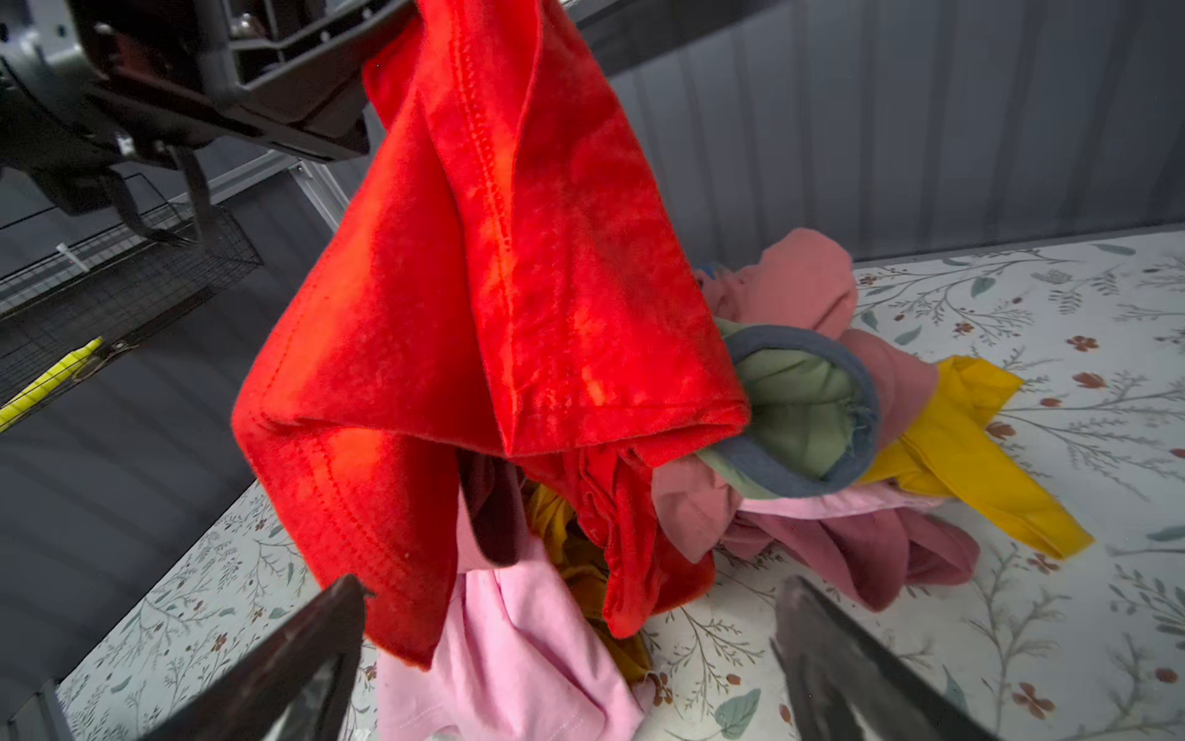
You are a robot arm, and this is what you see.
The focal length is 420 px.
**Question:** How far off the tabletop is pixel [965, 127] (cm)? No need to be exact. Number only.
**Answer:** 11

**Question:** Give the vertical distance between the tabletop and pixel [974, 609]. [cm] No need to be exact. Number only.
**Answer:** 0

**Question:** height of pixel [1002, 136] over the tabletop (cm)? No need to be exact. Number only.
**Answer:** 9

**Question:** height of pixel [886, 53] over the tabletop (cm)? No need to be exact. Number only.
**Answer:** 19

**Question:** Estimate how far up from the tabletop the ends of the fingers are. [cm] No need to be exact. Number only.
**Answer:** 24

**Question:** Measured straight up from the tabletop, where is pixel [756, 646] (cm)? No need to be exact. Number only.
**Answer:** 0

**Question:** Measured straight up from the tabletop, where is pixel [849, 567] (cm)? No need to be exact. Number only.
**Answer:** 8

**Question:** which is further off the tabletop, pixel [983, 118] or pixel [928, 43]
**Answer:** pixel [928, 43]

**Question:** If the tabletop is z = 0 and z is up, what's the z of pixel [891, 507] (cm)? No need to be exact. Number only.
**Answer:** 10

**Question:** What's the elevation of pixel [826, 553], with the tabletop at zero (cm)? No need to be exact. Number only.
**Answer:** 10

